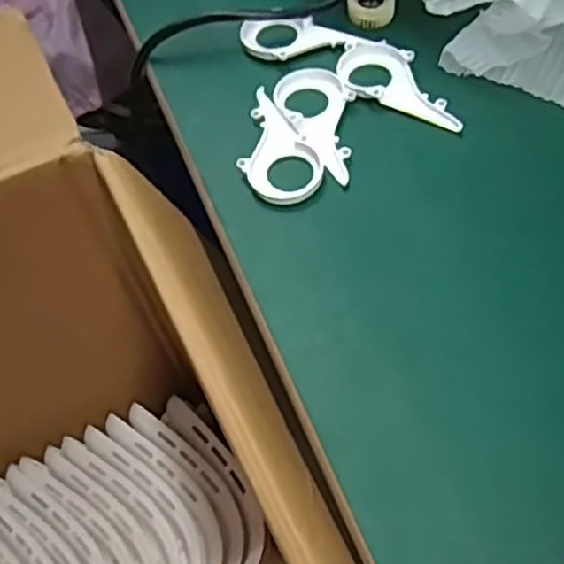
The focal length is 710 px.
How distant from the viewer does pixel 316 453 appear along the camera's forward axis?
340mm

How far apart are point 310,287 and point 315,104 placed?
13.6 centimetres

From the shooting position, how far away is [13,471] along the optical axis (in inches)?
25.54

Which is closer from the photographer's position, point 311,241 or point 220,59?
point 311,241

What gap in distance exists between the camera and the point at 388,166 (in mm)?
436

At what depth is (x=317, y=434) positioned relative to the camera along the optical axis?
1.137 feet

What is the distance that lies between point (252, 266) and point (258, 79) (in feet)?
0.48

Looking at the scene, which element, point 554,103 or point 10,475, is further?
point 10,475

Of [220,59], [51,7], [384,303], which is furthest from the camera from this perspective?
[51,7]

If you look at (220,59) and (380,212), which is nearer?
(380,212)

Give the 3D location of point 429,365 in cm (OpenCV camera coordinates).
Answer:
(7.8, 4.4, 36.7)

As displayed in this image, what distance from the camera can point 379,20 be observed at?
510 mm

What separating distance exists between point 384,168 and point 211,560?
0.36 m

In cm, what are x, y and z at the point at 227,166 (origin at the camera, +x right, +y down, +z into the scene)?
(-3.1, -6.8, 44.3)

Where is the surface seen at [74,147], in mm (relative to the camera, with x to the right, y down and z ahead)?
(-124, -79, 452)

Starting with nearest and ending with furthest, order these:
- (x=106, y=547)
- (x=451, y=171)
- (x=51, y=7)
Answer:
(x=451, y=171), (x=106, y=547), (x=51, y=7)

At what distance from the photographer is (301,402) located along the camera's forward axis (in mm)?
354

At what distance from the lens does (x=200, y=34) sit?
1.665 ft

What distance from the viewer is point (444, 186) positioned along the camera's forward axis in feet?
1.40

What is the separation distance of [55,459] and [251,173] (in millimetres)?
363

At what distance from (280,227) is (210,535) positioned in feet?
1.01

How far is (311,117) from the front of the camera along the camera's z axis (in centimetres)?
46.1

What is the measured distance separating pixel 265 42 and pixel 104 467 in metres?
0.38
